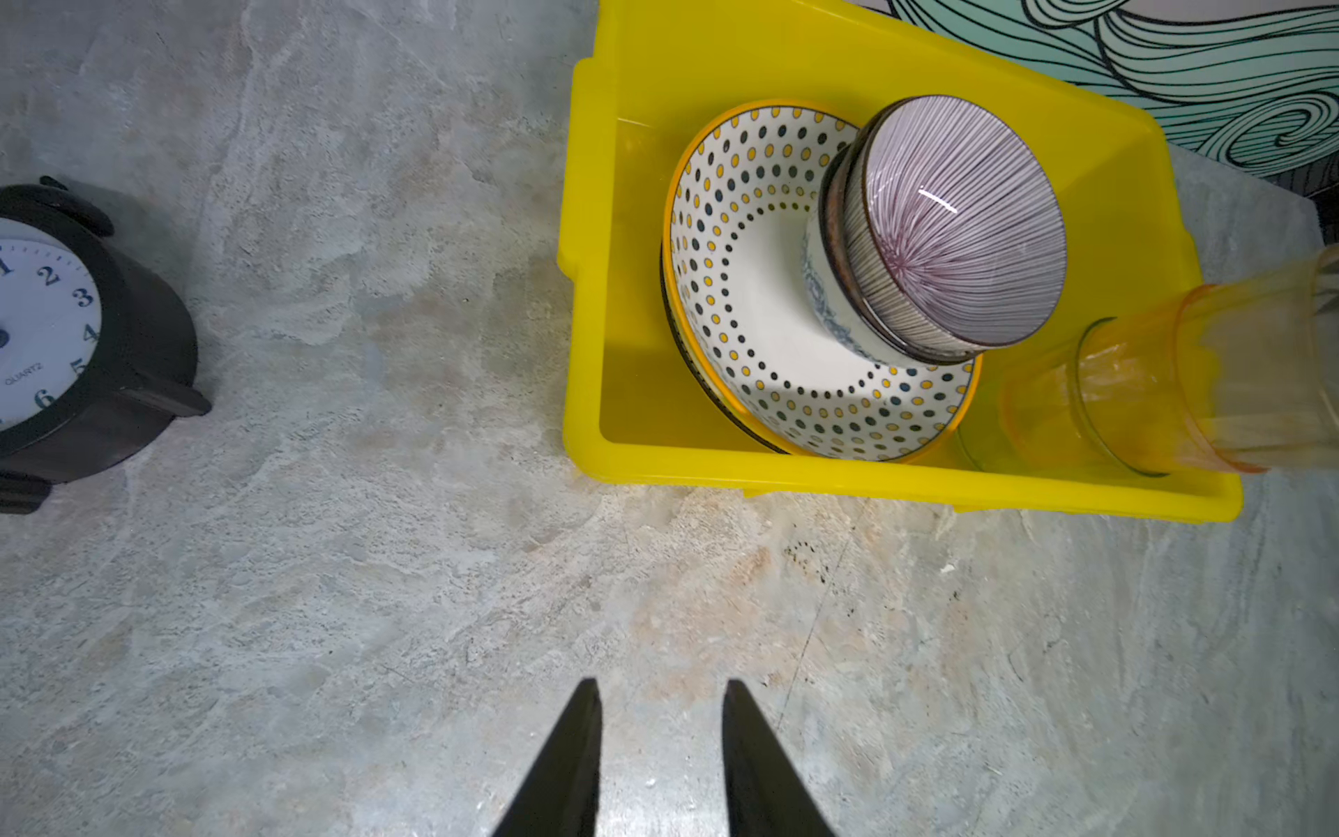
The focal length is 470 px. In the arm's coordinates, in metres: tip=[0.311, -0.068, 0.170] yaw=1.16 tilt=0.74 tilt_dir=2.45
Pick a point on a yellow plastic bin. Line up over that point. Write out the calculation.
Yellow plastic bin: at (685, 59)
Going straight down, the gripper lands at: (579, 610)
Gap right in the image ~ 0.045 m
Gap up in the image ~ 0.280 m
Image right, in the arm's axes = (cos(yaw), sin(yaw)) = (cos(1.16), sin(1.16)) = (0.399, 0.917)
Image up, in the arm's axes = (-sin(yaw), cos(yaw)) = (-0.917, 0.399)
Move = gap right * image right + gap up * image up = 0.045 * (0.399, 0.917) + 0.280 * (-0.917, 0.399) = (-0.239, 0.153) m
New position = tip + move = (0.311, -0.068) + (-0.239, 0.153) = (0.072, 0.085) m
Distance to move = sqrt((-0.239)**2 + 0.153**2) = 0.284 m
Already lined up (within 0.02 m)? 0.284 >= 0.02, so no
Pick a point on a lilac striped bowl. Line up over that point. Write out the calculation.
Lilac striped bowl: at (955, 224)
Going straight down, the gripper lands at: (579, 610)
Gap right in the image ~ 0.183 m
Gap up in the image ~ 0.183 m
Image right, in the arm's axes = (cos(yaw), sin(yaw)) = (cos(1.16), sin(1.16)) = (0.399, 0.917)
Image up, in the arm's axes = (-sin(yaw), cos(yaw)) = (-0.917, 0.399)
Move = gap right * image right + gap up * image up = 0.183 * (0.399, 0.917) + 0.183 * (-0.917, 0.399) = (-0.095, 0.241) m
New position = tip + move = (0.311, -0.068) + (-0.095, 0.241) = (0.216, 0.173) m
Distance to move = sqrt((-0.095)**2 + 0.241**2) = 0.259 m
Already lined up (within 0.02 m)? 0.259 >= 0.02, so no
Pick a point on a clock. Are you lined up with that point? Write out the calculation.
Clock: at (109, 306)
Going straight down, the gripper lands at: (579, 610)
Gap right in the image ~ -0.193 m
Gap up in the image ~ 0.119 m
Image right, in the arm's axes = (cos(yaw), sin(yaw)) = (cos(1.16), sin(1.16)) = (0.399, 0.917)
Image up, in the arm's axes = (-sin(yaw), cos(yaw)) = (-0.917, 0.399)
Move = gap right * image right + gap up * image up = -0.193 * (0.399, 0.917) + 0.119 * (-0.917, 0.399) = (-0.186, -0.130) m
New position = tip + move = (0.311, -0.068) + (-0.186, -0.130) = (0.125, -0.198) m
Distance to move = sqrt((-0.186)**2 + (-0.130)**2) = 0.227 m
Lined up (within 0.02 m)? 0.227 >= 0.02, so no
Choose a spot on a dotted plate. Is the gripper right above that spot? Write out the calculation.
Dotted plate: at (825, 402)
Going straight down, the gripper lands at: (579, 610)
Gap right in the image ~ 0.133 m
Gap up in the image ~ 0.104 m
Image right, in the arm's axes = (cos(yaw), sin(yaw)) = (cos(1.16), sin(1.16)) = (0.399, 0.917)
Image up, in the arm's axes = (-sin(yaw), cos(yaw)) = (-0.917, 0.399)
Move = gap right * image right + gap up * image up = 0.133 * (0.399, 0.917) + 0.104 * (-0.917, 0.399) = (-0.042, 0.163) m
New position = tip + move = (0.311, -0.068) + (-0.042, 0.163) = (0.269, 0.095) m
Distance to move = sqrt((-0.042)**2 + 0.163**2) = 0.168 m
Lined up (within 0.02 m)? 0.168 >= 0.02, so no
